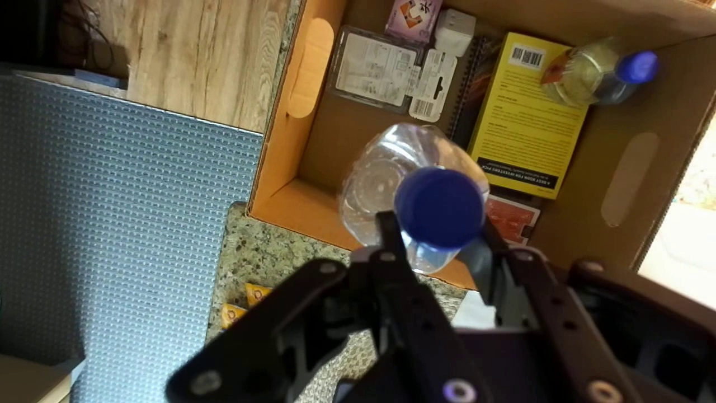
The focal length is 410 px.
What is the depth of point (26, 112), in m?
1.547
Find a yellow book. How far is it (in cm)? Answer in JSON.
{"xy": [528, 127], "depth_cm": 59.1}
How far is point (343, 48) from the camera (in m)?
0.595
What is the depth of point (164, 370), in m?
1.783
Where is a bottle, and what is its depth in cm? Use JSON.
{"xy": [593, 76], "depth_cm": 44.8}
